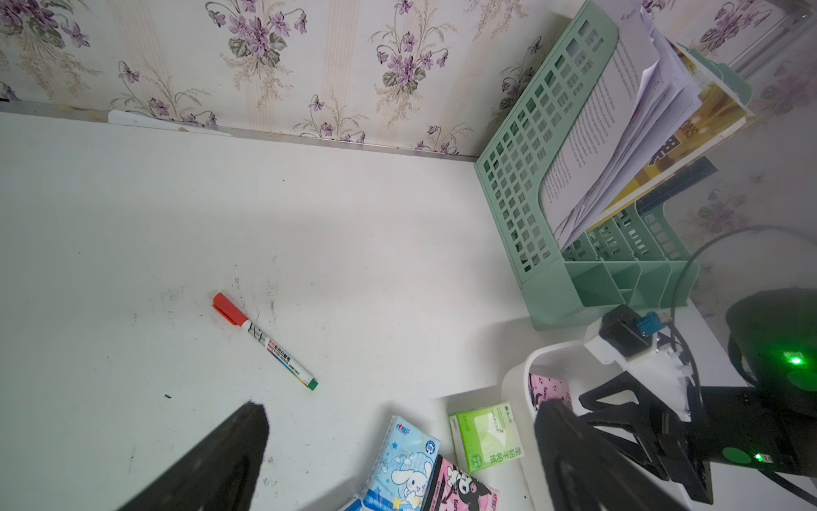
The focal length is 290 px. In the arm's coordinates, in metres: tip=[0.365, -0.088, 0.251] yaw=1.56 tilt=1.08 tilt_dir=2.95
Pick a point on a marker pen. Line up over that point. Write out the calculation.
Marker pen: at (222, 304)
Where the gripper would land: (326, 439)
Gap right in the image ~ -0.128 m
Gap up in the image ~ 0.115 m
Image right, in the arm's axes = (cos(yaw), sin(yaw)) = (cos(1.56), sin(1.56)) = (0.011, 1.000)
Image up, in the arm's axes = (-sin(yaw), cos(yaw)) = (-1.000, 0.011)
Move = gap right * image right + gap up * image up = -0.128 * (0.011, 1.000) + 0.115 * (-1.000, 0.011) = (-0.116, -0.127) m
Goal = tip + move = (0.365, -0.088) + (-0.116, -0.127) = (0.249, -0.215) m
Distance to move = sqrt((-0.116)**2 + (-0.127)**2) = 0.172 m
Lined up before the move (within 0.02 m)? 0.172 >= 0.02, so no
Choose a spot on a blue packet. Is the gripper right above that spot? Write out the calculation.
Blue packet: at (395, 488)
Where the gripper would land: (326, 439)
Gap right in the image ~ 0.066 m
Gap up in the image ~ -0.037 m
Image right, in the arm's axes = (cos(yaw), sin(yaw)) = (cos(1.56), sin(1.56)) = (0.011, 1.000)
Image up, in the arm's axes = (-sin(yaw), cos(yaw)) = (-1.000, 0.011)
Move = gap right * image right + gap up * image up = 0.066 * (0.011, 1.000) + (-0.037) * (-1.000, 0.011) = (0.038, 0.066) m
Goal = tip + move = (0.365, -0.088) + (0.038, 0.066) = (0.403, -0.022) m
Distance to move = sqrt(0.038**2 + 0.066**2) = 0.076 m
Lined up (within 0.02 m)? 0.076 >= 0.02, so no
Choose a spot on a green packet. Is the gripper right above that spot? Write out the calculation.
Green packet: at (483, 430)
Where the gripper would land: (326, 439)
Gap right in the image ~ 0.167 m
Gap up in the image ~ 0.009 m
Image right, in the arm's axes = (cos(yaw), sin(yaw)) = (cos(1.56), sin(1.56)) = (0.011, 1.000)
Image up, in the arm's axes = (-sin(yaw), cos(yaw)) = (-1.000, 0.011)
Move = gap right * image right + gap up * image up = 0.167 * (0.011, 1.000) + 0.009 * (-1.000, 0.011) = (-0.007, 0.167) m
Goal = tip + move = (0.365, -0.088) + (-0.007, 0.167) = (0.358, 0.079) m
Distance to move = sqrt((-0.007)**2 + 0.167**2) = 0.167 m
Lined up (within 0.02 m)? 0.167 >= 0.02, so no
